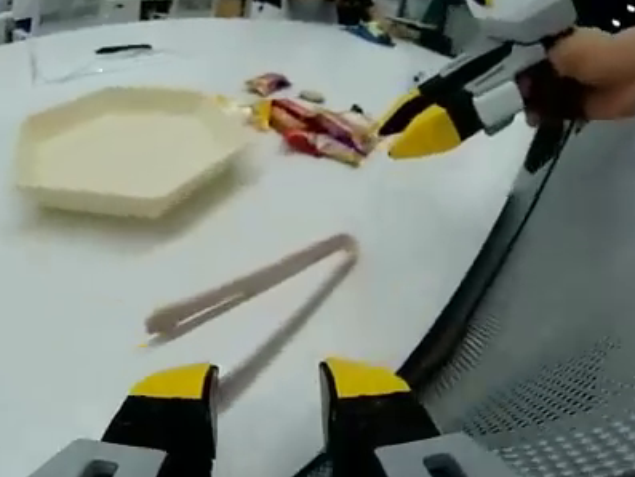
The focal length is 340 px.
Taking point (307, 272) as the reference, point (439, 66) is farther away by 95.6 centimeters.
Point (135, 328) and point (439, 66) sit about 137.4 centimeters from each other.
The distance from point (83, 322) to point (346, 141) is 30.4 centimeters.
distance from point (307, 272) to point (315, 31) is roughly 126.9 centimeters
The scene depth at point (83, 322) is 14.1 centimeters.
Compared with point (346, 141), point (315, 31) is farther from the lens by 80.9 centimeters.
Comparing how far point (135, 328) and point (189, 224) are from the camera, the nearer is point (135, 328).
